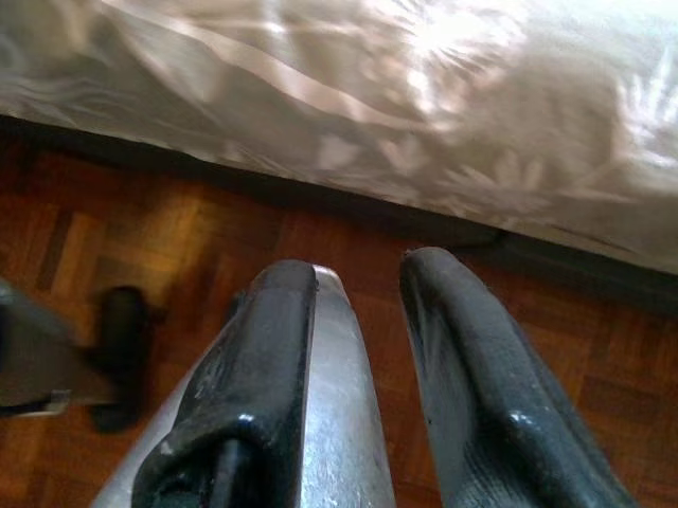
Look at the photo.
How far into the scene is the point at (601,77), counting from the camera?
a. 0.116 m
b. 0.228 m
b
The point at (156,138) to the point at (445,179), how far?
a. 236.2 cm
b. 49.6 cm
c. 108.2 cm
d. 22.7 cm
d
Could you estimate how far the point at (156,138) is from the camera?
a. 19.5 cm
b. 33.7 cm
b
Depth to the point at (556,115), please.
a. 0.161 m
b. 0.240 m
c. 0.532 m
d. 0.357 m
b
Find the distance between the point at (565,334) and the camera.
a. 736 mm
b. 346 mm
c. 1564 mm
a
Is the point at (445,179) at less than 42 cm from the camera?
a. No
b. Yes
b
